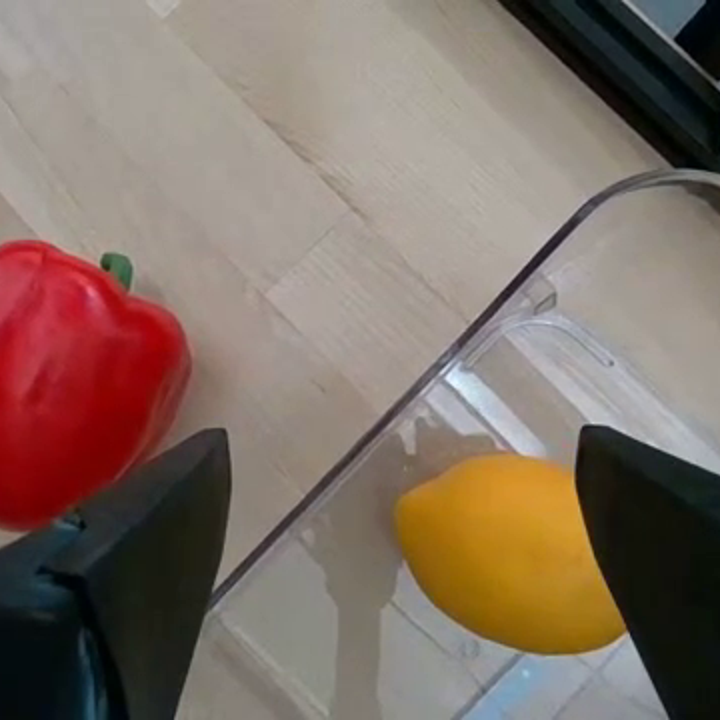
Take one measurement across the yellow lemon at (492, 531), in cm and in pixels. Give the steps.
Actual size ≈ 5.9 cm
Edge pixels: (468, 459), (534, 654)
Size in pixels = √((534 − 468)² + (654 − 459)²) = 206 px
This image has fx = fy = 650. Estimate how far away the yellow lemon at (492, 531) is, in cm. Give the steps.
Depth = focal length × actual size ÷ size in pixels = 650 × 5.9 ÷ 206 = 18.6 cm
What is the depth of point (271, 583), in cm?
23.4
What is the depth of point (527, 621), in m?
0.182
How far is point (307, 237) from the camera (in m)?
0.249
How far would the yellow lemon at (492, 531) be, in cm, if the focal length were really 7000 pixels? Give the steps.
Depth = focal length × actual size ÷ size in pixels = 7000 × 5.9 ÷ 206 = 200.5 cm
